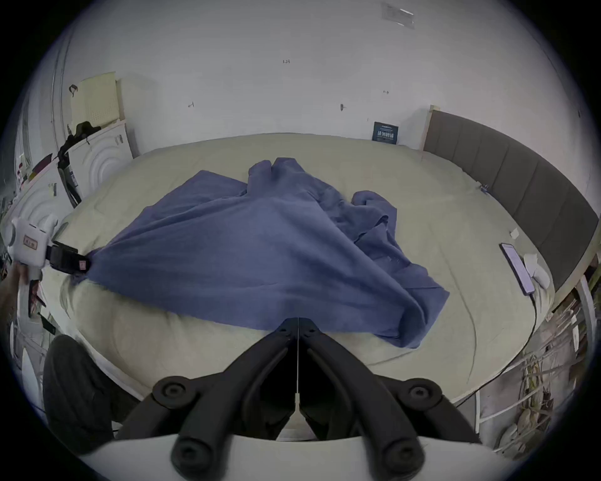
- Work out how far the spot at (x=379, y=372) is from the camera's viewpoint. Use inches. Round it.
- Roughly 6 in
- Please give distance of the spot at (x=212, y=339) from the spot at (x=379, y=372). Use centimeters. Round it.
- Roughly 18 cm
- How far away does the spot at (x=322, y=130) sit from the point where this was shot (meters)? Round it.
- Roughly 0.98 m
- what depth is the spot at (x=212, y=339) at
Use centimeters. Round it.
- Roughly 16 cm
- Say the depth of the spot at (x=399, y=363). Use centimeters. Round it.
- Roughly 14 cm
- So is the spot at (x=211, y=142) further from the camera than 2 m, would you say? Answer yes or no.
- No
